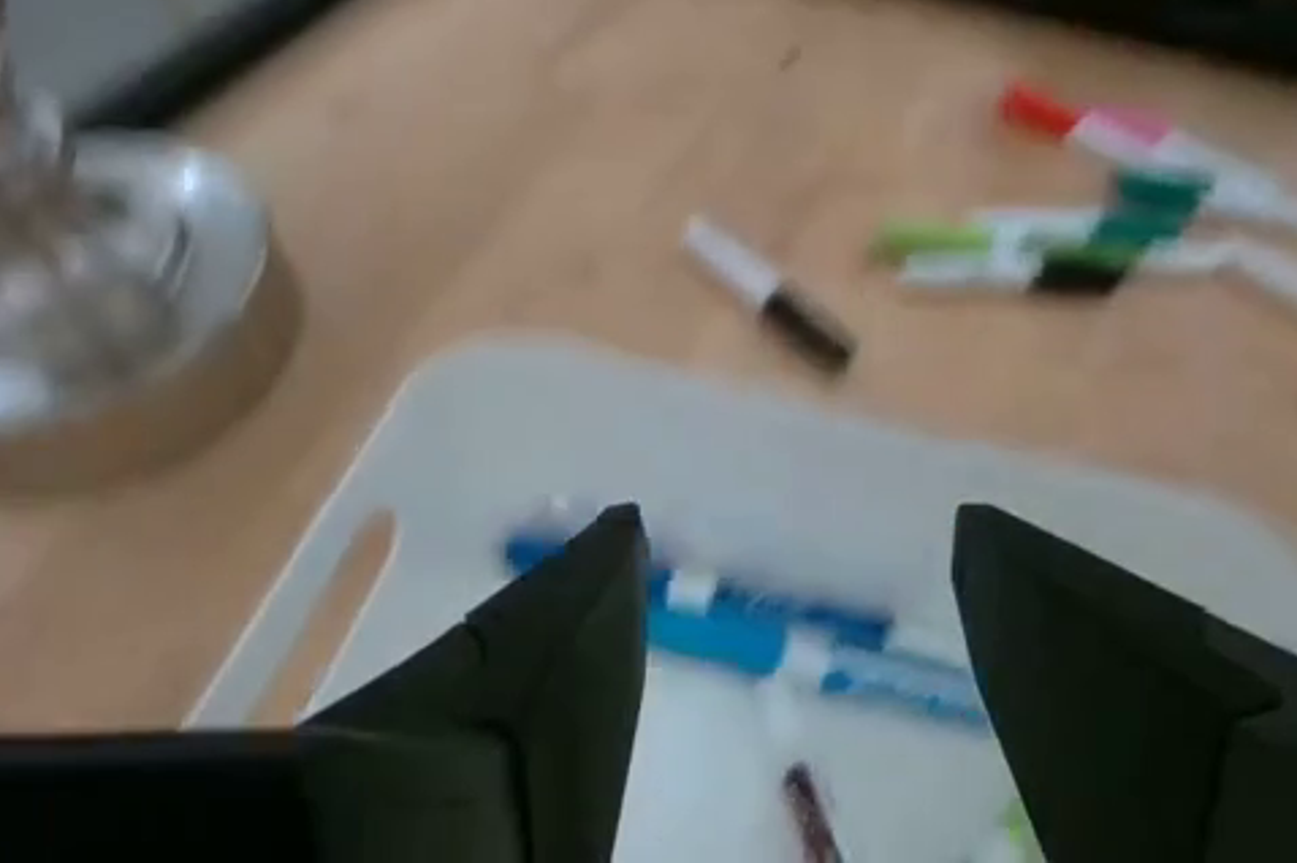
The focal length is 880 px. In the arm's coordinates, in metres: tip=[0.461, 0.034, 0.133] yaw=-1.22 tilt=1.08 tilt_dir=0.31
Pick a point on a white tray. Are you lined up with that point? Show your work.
White tray: at (449, 440)
Where the gripper would land if lowered straight down: (713, 834)
Offset right in the picture ≈ -0.066 m
Offset up in the picture ≈ 0.068 m
Picture right, in the arm's axes = (cos(yaw), sin(yaw)) = (cos(-1.22), sin(-1.22)) = (0.344, -0.939)
Picture up, in the arm's axes = (-sin(yaw), cos(yaw)) = (0.939, 0.344)
Move = offset right × picture right + offset up × picture up = -0.066 × (0.344, -0.939) + 0.068 × (0.939, 0.344) = (0.041, 0.085) m
New position = tip + move = (0.461, 0.034) + (0.041, 0.085) = (0.502, 0.119) m
Distance to move = √(0.041² + 0.085²) = 0.094 m
Lined up (within 0.02 m)? 0.094 ≥ 0.02, so no
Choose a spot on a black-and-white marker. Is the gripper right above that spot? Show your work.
Black-and-white marker: at (769, 308)
Where the gripper would land if lowered straight down: (713, 834)
Offset right in the picture ≈ 0.019 m
Offset up in the picture ≈ 0.171 m
Picture right, in the arm's axes = (cos(yaw), sin(yaw)) = (cos(-1.22), sin(-1.22)) = (0.344, -0.939)
Picture up, in the arm's axes = (-sin(yaw), cos(yaw)) = (0.939, 0.344)
Move = offset right × picture right + offset up × picture up = 0.019 × (0.344, -0.939) + 0.171 × (0.939, 0.344) = (0.167, 0.041) m
New position = tip + move = (0.461, 0.034) + (0.167, 0.041) = (0.628, 0.075) m
Distance to move = √(0.167² + 0.041²) = 0.172 m
Lined up (within 0.02 m)? 0.172 ≥ 0.02, so no
